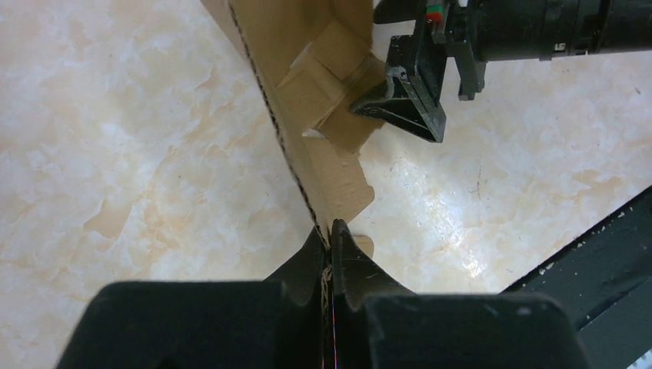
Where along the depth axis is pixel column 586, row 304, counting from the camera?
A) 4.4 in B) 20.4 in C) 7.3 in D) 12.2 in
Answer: D
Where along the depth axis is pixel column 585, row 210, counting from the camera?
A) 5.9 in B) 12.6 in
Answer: B
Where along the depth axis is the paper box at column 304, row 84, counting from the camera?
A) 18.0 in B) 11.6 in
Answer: B
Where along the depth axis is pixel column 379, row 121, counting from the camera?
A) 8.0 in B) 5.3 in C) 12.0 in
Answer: C
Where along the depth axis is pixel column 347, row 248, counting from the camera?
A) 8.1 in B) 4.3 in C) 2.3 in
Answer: B
